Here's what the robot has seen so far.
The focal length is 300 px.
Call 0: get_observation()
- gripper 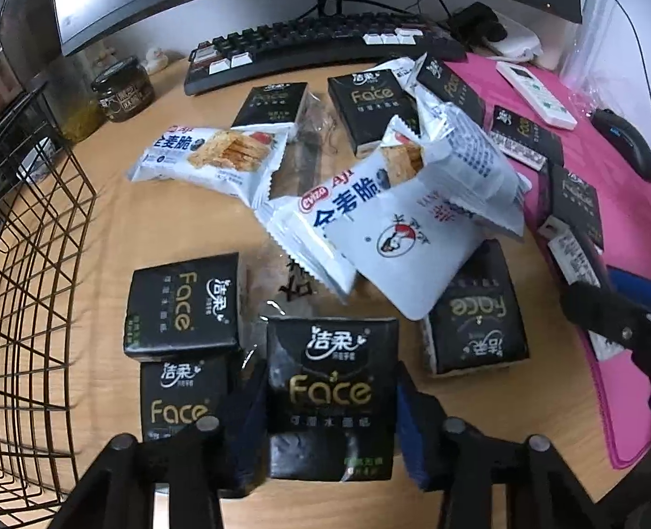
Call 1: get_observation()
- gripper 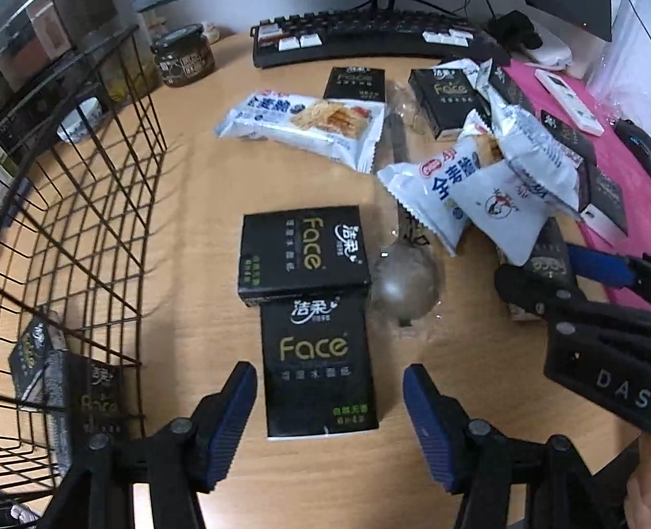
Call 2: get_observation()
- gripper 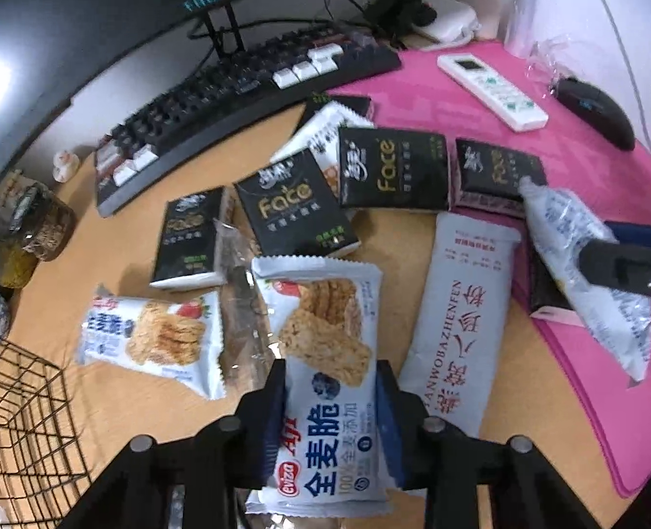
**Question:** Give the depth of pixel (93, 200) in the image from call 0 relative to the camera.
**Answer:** It's roughly 18.2 cm from the lens.

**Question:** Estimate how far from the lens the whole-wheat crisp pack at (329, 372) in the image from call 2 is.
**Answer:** That's 10.1 cm.

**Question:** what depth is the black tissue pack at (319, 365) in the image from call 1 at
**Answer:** 10.9 cm, roughly.

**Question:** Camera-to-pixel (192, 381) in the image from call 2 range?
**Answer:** 12.4 cm, roughly.

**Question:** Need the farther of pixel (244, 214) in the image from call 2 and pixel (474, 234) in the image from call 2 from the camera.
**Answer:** Pixel (244, 214) in the image from call 2.

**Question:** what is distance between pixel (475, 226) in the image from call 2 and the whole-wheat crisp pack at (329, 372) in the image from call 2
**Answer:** About 11.1 cm apart.

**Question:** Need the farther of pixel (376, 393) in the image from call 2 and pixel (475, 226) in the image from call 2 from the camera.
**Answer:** Pixel (475, 226) in the image from call 2 is further away.

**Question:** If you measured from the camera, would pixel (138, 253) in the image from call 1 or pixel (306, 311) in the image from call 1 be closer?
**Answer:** Pixel (306, 311) in the image from call 1 sits closer.

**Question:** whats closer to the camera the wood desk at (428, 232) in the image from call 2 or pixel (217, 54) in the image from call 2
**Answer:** It looks like the wood desk at (428, 232) in the image from call 2 is nearer.

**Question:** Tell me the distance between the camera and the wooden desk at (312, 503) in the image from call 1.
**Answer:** Roughly 10.1 cm.

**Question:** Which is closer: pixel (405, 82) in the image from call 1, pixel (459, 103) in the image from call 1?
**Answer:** pixel (459, 103) in the image from call 1

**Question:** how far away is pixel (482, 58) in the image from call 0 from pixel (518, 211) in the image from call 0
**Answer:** approx 27.2 cm

